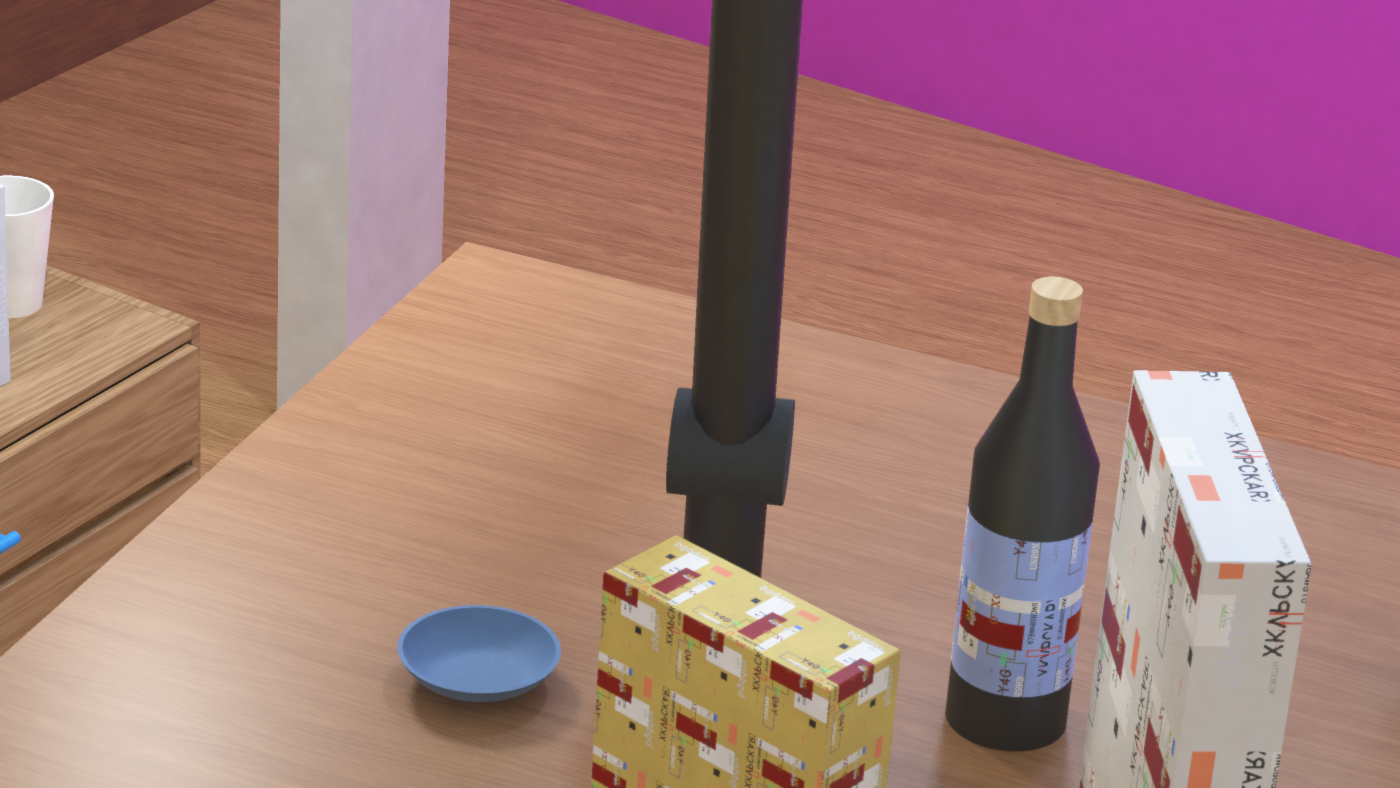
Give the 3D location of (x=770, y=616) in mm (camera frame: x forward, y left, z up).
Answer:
(2045, -38, -121)

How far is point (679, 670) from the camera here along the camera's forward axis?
2059 millimetres

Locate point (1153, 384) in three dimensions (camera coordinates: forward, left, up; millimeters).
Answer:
(2124, -255, 5)

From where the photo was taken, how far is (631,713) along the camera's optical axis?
2098 mm

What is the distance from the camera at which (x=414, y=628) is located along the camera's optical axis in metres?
2.364

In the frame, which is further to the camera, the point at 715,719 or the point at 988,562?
the point at 988,562

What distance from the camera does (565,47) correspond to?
5517 mm

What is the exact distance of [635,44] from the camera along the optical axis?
5543mm

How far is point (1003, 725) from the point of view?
2312mm

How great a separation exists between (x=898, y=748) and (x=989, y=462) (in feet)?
0.646

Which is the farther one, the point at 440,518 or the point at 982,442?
the point at 440,518

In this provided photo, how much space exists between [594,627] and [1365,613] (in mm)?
513

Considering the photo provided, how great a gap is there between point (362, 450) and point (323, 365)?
6.081ft

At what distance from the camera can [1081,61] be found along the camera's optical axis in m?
5.218

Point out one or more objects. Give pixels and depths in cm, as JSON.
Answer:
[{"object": "bowl", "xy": [479, 652], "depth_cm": 237.5}]

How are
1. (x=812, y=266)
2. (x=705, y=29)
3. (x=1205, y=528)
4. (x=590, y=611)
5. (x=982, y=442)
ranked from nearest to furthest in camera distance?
1. (x=1205, y=528)
2. (x=982, y=442)
3. (x=590, y=611)
4. (x=812, y=266)
5. (x=705, y=29)

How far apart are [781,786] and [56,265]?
292.9 cm

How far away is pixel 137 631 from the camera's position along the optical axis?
7.807ft
